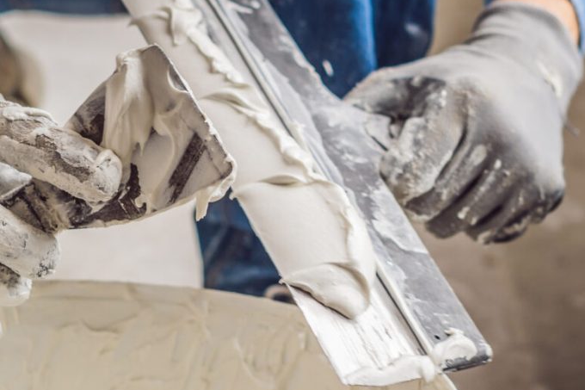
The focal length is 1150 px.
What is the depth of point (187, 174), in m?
0.576
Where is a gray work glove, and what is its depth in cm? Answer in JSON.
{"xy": [481, 125], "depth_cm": 72.4}
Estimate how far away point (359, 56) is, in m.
0.844
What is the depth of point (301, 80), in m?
0.710
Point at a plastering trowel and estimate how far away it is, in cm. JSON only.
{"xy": [311, 120], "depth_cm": 68.8}
